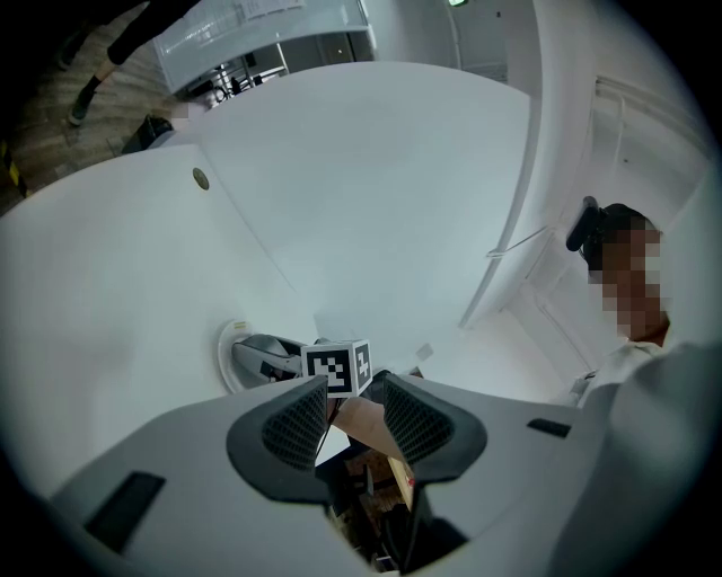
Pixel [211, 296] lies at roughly 0.230 meters from the camera.
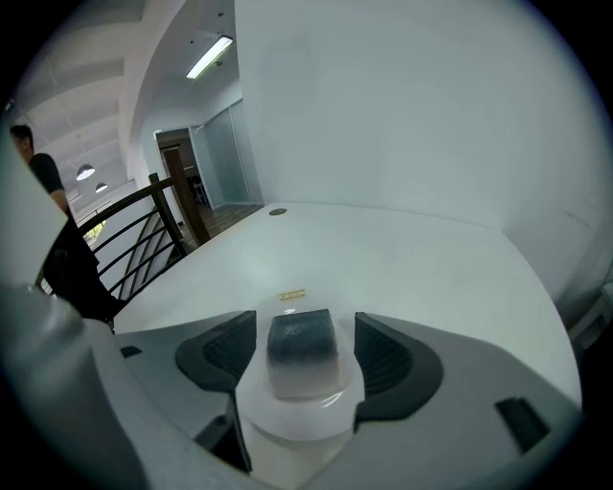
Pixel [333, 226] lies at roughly 0.348 meters from the camera.
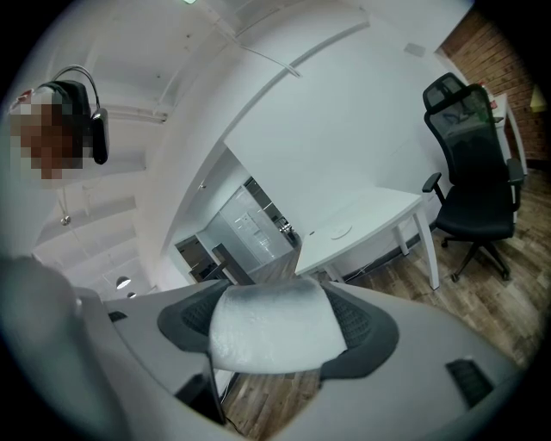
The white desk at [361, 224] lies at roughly 0.666 meters from the camera.
